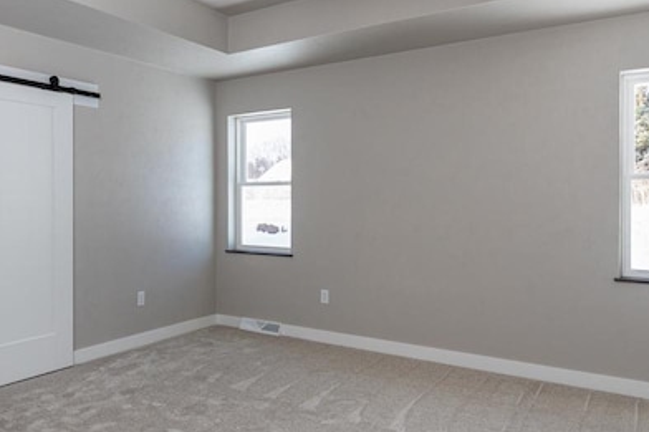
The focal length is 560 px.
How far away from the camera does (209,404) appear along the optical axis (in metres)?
3.51

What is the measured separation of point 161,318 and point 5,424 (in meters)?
2.07

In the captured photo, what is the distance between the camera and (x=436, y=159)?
15.3 ft

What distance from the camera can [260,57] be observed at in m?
4.77

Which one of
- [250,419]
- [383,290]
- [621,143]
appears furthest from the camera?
[383,290]

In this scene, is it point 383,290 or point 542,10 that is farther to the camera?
point 383,290

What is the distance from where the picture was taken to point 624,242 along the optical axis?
4149 mm

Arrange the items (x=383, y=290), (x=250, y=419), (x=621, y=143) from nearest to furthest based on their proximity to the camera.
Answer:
(x=250, y=419) < (x=621, y=143) < (x=383, y=290)

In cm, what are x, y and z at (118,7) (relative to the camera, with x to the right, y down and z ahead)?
(-138, -140, 359)

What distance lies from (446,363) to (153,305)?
2545mm

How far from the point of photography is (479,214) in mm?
4523

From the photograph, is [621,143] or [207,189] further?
[207,189]

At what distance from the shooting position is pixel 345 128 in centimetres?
506

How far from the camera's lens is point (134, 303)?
4.77 m

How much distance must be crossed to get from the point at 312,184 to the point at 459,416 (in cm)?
246

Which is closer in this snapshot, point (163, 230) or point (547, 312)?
point (547, 312)

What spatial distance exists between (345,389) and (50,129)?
9.34ft

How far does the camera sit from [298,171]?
209 inches

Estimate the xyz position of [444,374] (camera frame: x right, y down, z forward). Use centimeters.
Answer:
(86, 117, 434)

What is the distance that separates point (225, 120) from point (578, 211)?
10.8 ft

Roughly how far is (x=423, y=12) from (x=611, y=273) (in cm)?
218

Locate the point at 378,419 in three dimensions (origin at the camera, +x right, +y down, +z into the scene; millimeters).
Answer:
(302, 1198, 3410)

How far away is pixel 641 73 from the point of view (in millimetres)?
4044
